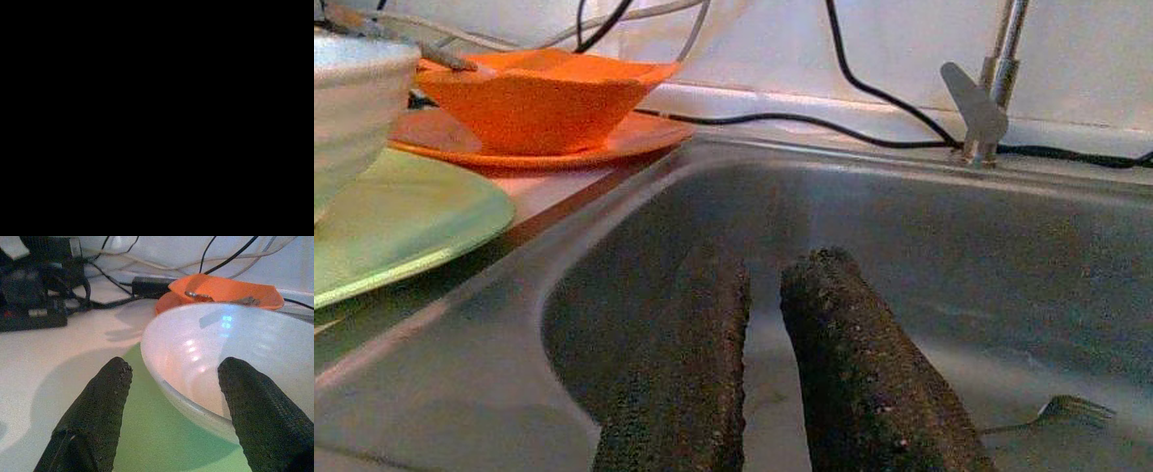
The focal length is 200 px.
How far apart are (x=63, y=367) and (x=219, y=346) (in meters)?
0.18

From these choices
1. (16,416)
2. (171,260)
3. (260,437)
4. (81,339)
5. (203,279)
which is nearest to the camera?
(260,437)

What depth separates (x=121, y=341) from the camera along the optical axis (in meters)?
0.29

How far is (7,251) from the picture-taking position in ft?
1.20

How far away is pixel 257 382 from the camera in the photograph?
0.247 feet

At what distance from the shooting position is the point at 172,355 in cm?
17.9

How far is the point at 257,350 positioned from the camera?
0.20m

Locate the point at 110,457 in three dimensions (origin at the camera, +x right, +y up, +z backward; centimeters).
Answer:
(-1.7, -3.6, -6.9)

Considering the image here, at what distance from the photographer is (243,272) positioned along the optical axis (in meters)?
0.46

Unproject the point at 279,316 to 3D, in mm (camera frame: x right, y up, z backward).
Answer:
(113, 36, -186)

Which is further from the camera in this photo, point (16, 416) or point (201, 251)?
point (201, 251)

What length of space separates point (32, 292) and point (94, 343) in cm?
11.5

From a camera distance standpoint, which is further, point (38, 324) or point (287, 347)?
point (38, 324)

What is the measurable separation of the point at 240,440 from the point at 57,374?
20.3 cm

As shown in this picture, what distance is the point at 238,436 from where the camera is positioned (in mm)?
78

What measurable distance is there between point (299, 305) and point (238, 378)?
0.51 m

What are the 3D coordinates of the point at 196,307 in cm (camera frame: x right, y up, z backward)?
(3.6, 4.6, -19.3)

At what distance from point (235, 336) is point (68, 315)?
273 millimetres

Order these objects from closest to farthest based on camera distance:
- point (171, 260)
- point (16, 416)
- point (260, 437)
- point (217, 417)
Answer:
point (260, 437) < point (217, 417) < point (16, 416) < point (171, 260)

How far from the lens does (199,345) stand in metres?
0.20

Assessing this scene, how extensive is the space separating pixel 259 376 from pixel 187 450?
0.321ft

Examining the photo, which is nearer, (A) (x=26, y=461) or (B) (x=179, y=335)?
(A) (x=26, y=461)

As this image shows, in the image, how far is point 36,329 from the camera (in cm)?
30.3
